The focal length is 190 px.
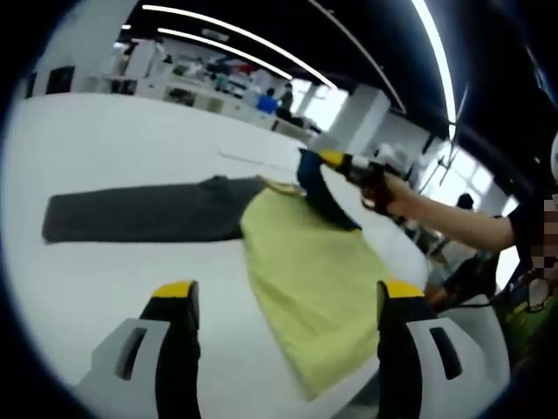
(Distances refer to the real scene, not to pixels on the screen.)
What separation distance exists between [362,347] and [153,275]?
0.267m

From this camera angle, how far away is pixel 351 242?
405 mm

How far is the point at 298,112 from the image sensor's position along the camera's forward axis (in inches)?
219.80

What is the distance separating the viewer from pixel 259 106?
2.454 metres

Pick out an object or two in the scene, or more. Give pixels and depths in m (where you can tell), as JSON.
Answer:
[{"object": "thin pale strip", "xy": [253, 160], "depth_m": 0.541}, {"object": "blue sleeve", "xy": [324, 194], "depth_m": 0.399}, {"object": "dark grey sleeve", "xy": [139, 211], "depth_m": 0.192}, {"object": "white table", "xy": [113, 148]}]

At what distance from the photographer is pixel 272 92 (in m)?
3.842

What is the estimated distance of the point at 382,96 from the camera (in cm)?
351.9

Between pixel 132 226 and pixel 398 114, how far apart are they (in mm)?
5596

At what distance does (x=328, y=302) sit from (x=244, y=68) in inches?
252.88

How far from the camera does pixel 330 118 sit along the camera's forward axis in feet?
15.764

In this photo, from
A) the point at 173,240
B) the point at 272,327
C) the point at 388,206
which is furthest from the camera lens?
the point at 388,206

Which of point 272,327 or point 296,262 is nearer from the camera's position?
point 272,327

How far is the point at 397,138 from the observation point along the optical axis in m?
4.063

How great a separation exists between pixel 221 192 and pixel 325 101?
5726mm

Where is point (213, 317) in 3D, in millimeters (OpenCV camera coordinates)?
(-71, 109, 145)

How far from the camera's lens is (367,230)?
0.521 meters

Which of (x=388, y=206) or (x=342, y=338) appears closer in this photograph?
(x=342, y=338)

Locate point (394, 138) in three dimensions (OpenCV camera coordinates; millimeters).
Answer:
(2876, -1762, 4111)
